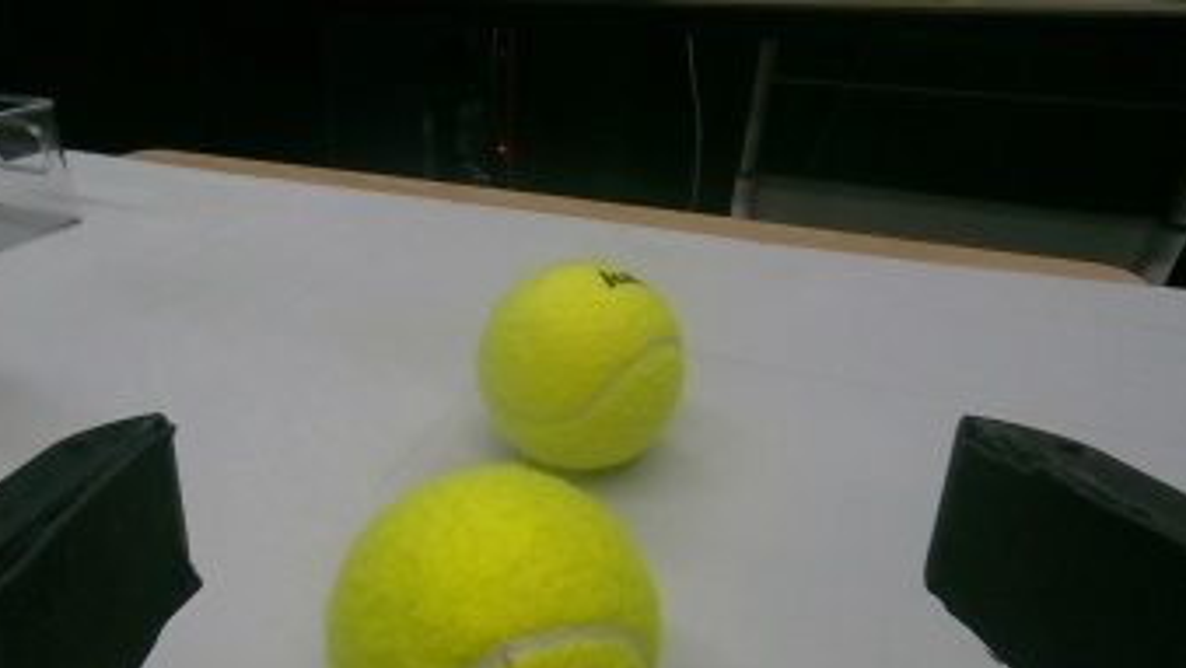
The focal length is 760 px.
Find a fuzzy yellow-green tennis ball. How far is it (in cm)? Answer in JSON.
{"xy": [495, 599], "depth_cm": 12.5}
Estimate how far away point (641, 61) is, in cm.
156.2
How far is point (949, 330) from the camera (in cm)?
33.8
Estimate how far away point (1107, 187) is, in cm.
127.5
